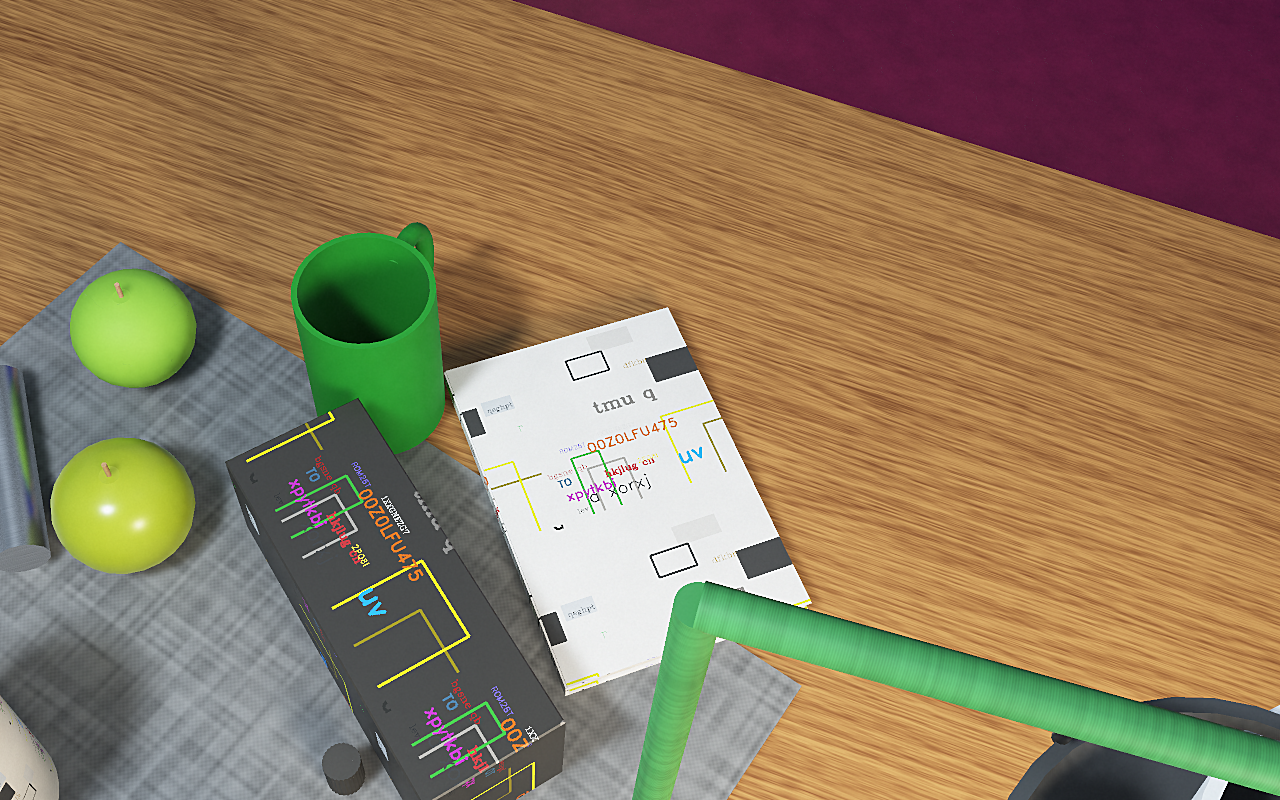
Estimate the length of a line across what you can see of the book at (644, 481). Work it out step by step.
Physical span ~ 13.4 cm
Edges: (504, 536), (735, 447)
Apparent span = sqrt((735 - 504)**2 + (536 - 447)**2) = 248 px
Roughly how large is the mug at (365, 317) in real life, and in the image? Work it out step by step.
Physical span ~ 9.5 cm
Edges: (359, 233), (373, 421)
Apparent span = sqrt((373 - 359)**2 + (421 - 233)**2) = 189 px
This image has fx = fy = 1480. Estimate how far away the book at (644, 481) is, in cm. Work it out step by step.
Depth = focal length * physical span / apparent span = 1480 * 13.4 / 248 = 80.0 cm
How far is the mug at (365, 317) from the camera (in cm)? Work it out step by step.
Depth = focal length * physical span / apparent span = 1480 * 9.5 / 189 = 74.4 cm
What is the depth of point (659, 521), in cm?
77.3
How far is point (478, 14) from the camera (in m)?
0.977
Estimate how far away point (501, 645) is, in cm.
66.7
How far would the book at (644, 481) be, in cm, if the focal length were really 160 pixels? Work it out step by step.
Depth = focal length * physical span / apparent span = 160 * 13.4 / 248 = 8.6 cm
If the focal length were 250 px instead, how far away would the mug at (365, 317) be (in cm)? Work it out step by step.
Depth = focal length * physical span / apparent span = 250 * 9.5 / 189 = 12.6 cm
